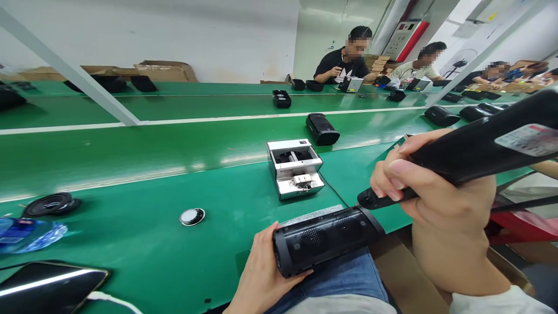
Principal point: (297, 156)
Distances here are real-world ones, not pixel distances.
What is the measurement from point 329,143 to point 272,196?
0.384 m

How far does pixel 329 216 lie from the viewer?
1.033 feet

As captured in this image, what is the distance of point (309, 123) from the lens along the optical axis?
2.227 feet

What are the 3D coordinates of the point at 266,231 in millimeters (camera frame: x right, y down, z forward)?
(-67, 212, 293)

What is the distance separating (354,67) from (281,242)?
2.131 m

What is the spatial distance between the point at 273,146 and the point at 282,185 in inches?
5.62

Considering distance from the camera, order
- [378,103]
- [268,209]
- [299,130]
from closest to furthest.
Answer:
[268,209] < [299,130] < [378,103]

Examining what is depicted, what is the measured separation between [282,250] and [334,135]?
1.700 feet

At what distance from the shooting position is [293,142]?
402mm

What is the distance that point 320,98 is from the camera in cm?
143.2

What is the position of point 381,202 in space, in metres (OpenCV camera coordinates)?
(0.106, 0.077, 0.173)

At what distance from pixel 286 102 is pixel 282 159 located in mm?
657

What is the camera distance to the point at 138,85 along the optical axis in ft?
2.959

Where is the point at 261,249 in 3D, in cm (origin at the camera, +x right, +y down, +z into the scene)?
(-7.0, 24.2, 26.8)

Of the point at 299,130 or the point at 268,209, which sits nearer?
the point at 268,209

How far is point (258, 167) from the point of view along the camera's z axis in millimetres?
498

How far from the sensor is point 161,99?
935 millimetres

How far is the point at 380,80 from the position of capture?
1.219 m

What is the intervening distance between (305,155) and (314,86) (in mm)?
1176

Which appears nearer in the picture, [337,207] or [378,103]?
[337,207]

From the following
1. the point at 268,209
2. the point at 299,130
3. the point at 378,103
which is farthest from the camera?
the point at 378,103

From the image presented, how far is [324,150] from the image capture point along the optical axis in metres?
0.641
